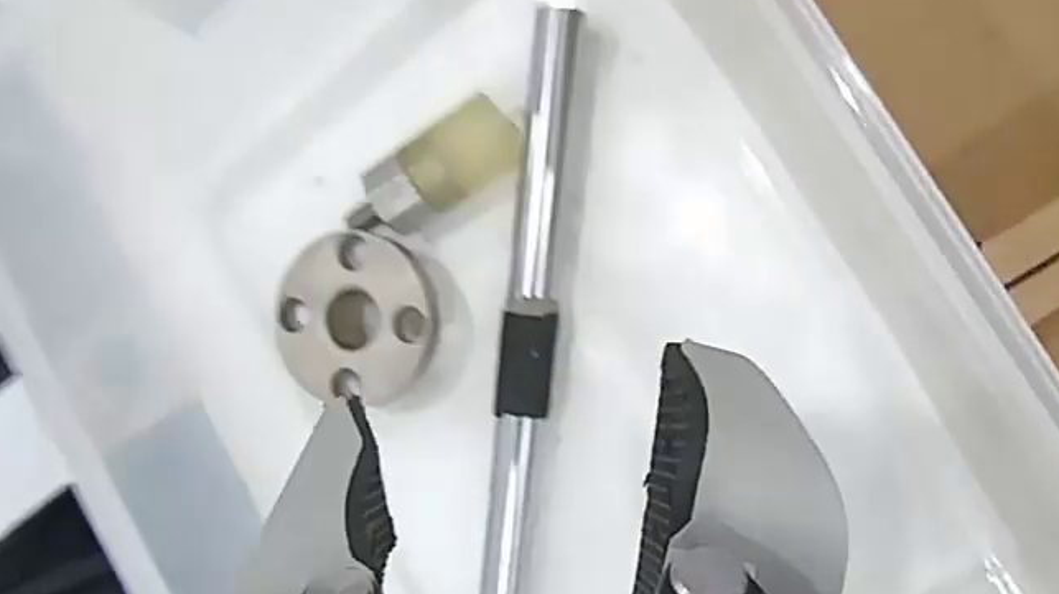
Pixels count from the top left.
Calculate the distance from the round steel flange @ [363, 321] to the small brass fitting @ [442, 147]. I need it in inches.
2.4

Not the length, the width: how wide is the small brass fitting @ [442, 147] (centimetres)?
2.4

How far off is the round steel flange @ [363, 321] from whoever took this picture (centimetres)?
25.4

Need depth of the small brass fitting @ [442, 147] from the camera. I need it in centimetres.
23.9

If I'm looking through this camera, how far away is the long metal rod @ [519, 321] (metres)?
0.240

